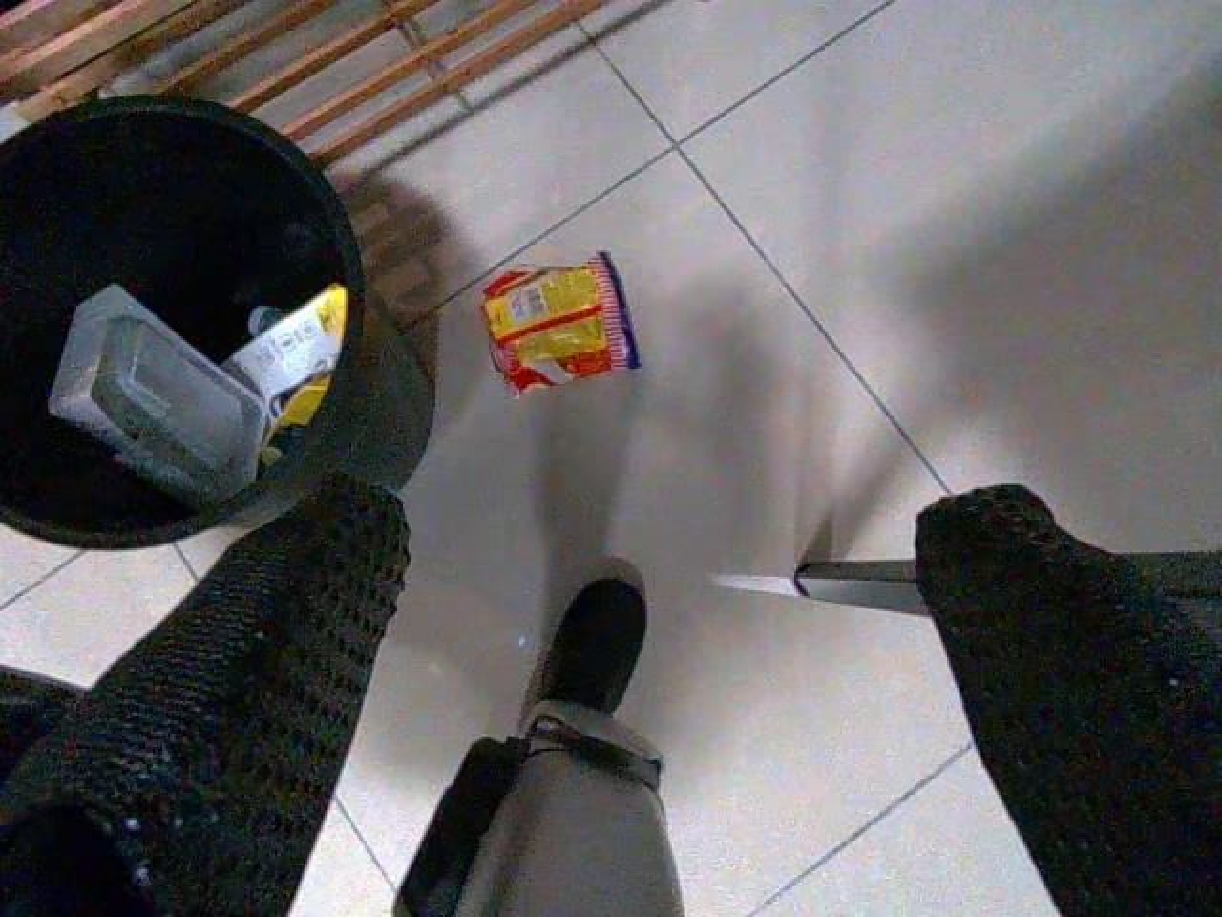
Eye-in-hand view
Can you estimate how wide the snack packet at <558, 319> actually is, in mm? Around 109 mm.
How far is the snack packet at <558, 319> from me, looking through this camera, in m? Around 0.615 m.
